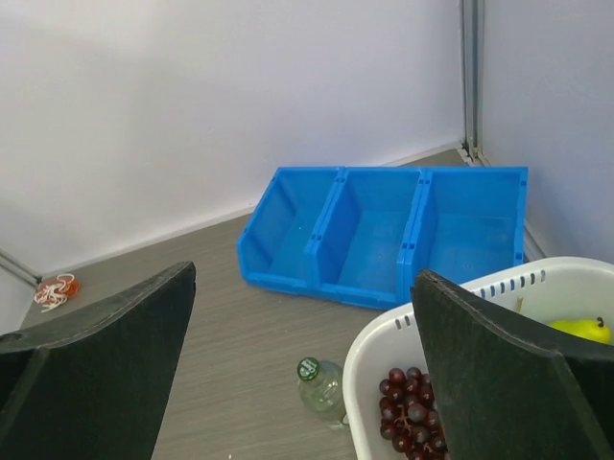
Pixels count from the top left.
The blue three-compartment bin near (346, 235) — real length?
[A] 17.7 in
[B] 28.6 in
A
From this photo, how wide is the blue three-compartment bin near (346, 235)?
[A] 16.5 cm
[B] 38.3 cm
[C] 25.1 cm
C
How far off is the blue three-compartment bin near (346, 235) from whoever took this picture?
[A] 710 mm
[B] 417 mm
A
